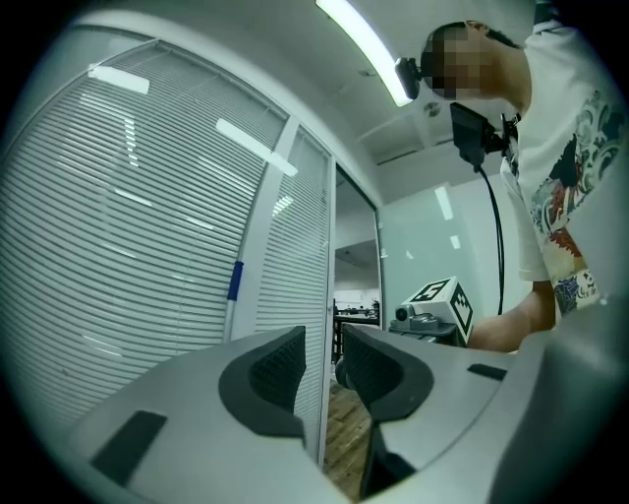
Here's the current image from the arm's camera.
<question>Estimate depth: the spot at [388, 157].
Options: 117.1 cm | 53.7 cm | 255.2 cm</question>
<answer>255.2 cm</answer>
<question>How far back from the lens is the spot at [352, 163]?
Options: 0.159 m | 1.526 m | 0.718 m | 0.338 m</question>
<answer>1.526 m</answer>
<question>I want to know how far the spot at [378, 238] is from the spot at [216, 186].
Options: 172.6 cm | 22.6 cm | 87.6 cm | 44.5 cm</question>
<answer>172.6 cm</answer>
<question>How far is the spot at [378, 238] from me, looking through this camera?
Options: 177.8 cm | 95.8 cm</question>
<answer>177.8 cm</answer>
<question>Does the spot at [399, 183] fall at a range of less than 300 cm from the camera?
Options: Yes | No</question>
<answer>Yes</answer>
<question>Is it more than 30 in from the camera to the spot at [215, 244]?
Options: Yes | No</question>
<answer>No</answer>
